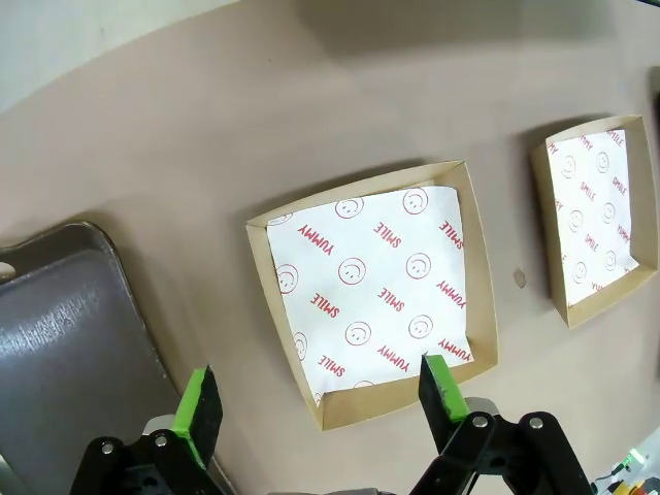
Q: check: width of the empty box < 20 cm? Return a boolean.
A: True
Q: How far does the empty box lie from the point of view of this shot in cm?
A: 24.3
